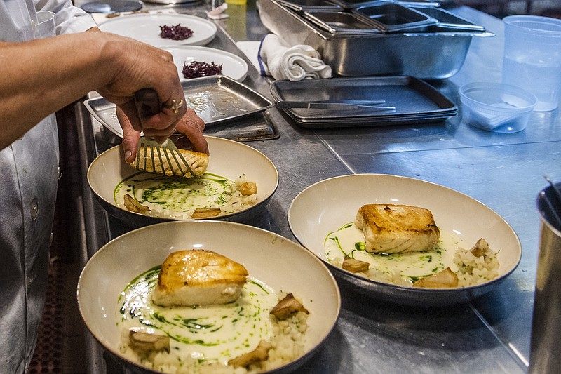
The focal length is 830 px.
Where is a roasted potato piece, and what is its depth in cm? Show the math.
Position in the image: (252, 356)
Endpoints: (232, 365), (272, 346)
Size in pixels = sqrt((272 - 232)^2 + (365 - 346)^2) = 44 px
Physical size ≈ 4.2 cm
Distance = focal length * physical size / size in pixels = 830 * 4.2 / 44 = 79.2 cm
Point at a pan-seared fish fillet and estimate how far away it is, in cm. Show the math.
Position in the image: (198, 279)
Endpoints: (156, 285), (248, 274)
Size in pixels = sqrt((248 - 156)^2 + (285 - 274)^2) = 93 px
Physical size ≈ 9.4 cm
Distance = focal length * physical size / size in pixels = 830 * 9.4 / 93 = 83.9 cm
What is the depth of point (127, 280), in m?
0.872
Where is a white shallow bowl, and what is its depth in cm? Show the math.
Position in the image: (220, 240)
Endpoints: (81, 274), (332, 276)
Size in pixels = sqrt((332 - 81)^2 + (276 - 274)^2) = 251 px
Physical size ≈ 26.6 cm
Distance = focal length * physical size / size in pixels = 830 * 26.6 / 251 = 88.0 cm
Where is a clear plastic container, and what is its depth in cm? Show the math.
Position in the image: (496, 107)
Endpoints: (461, 101), (531, 111)
Size in pixels = sqrt((531 - 461)^2 + (111 - 101)^2) = 71 px
Physical size ≈ 11.3 cm
Distance = focal length * physical size / size in pixels = 830 * 11.3 / 71 = 132.1 cm
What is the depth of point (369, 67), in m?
1.449
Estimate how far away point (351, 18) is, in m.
1.563
